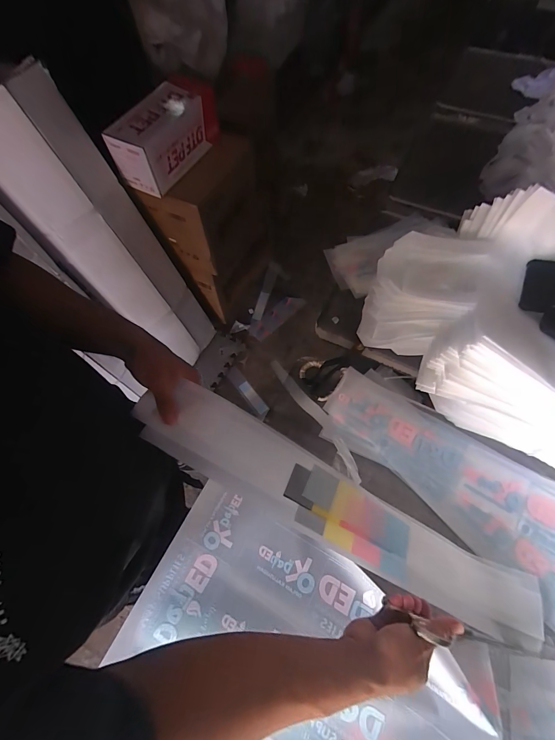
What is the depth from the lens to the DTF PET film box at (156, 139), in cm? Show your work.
Edge pixels: (118, 170), (202, 101)
Real size parallel to the image plane: about 34.0 cm
Size in the image = sqrt((202 - 118)^2 + (170 - 101)^2) = 109 px
Focal length: about 320 px
Depth = focal length * real size / size in the image = 320 * 34.0 / 109 = 99.8 cm
